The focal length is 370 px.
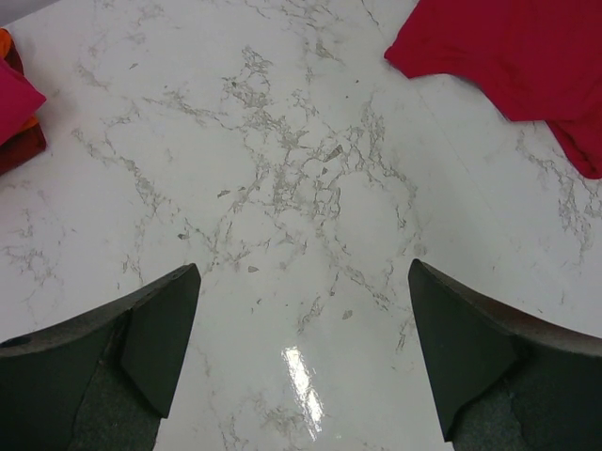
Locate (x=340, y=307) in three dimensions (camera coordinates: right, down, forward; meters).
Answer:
(0.033, 0.077, 0.349)

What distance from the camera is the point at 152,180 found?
1.376ft

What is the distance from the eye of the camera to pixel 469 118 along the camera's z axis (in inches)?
15.04

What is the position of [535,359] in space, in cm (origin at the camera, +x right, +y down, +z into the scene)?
(4.2, 2.4, 6.7)

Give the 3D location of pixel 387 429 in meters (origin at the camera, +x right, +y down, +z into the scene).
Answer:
(0.070, 0.175, 0.316)

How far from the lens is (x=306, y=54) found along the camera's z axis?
43.6cm

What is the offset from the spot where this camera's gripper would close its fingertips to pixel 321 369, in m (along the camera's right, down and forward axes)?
(0.015, 0.112, 0.188)

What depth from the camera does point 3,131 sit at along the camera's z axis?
404 millimetres

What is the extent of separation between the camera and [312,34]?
0.443 m

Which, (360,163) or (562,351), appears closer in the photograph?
(562,351)

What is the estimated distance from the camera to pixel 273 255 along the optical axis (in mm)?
373

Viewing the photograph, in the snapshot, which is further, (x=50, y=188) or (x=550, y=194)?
(x=50, y=188)

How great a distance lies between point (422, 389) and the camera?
32.0 cm

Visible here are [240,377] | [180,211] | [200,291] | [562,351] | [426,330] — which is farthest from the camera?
[180,211]

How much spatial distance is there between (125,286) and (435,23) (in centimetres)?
44.7

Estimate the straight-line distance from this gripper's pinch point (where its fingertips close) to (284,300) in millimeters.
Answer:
217

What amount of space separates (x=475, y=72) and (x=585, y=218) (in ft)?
0.591

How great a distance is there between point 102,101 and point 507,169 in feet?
1.579

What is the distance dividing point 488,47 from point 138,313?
430 mm

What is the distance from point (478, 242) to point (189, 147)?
1.068 ft

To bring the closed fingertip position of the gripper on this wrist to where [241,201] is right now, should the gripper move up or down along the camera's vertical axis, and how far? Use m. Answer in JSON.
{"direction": "up", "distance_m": 0.046}

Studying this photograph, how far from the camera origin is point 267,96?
0.427 m

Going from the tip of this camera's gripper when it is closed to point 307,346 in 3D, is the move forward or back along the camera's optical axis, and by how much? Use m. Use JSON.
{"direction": "forward", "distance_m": 0.195}

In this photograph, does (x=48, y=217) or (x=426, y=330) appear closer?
(x=426, y=330)

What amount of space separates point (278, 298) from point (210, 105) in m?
0.243

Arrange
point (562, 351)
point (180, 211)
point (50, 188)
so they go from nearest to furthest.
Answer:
1. point (562, 351)
2. point (180, 211)
3. point (50, 188)

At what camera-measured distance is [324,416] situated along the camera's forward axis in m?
0.326
